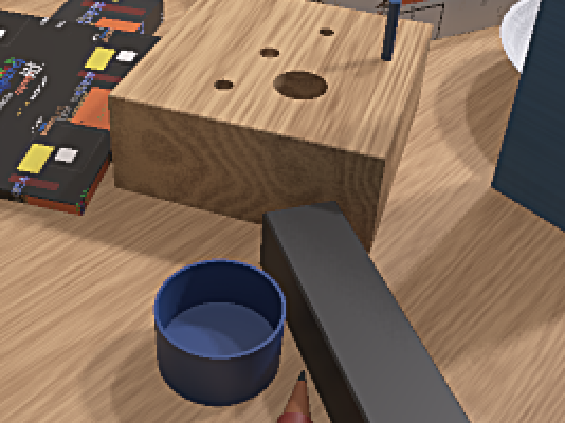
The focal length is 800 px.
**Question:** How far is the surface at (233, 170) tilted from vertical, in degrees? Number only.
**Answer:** 0

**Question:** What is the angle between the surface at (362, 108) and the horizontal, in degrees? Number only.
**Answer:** 0

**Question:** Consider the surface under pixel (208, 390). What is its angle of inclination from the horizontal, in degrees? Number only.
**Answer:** 89

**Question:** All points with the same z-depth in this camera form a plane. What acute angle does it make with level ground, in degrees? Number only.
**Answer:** 50

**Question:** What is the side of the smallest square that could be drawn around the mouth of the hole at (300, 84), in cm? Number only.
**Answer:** 2.0

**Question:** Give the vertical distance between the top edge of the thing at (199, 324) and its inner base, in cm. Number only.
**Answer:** 1.7

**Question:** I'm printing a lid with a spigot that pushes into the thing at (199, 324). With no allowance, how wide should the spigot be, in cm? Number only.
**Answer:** 3.6

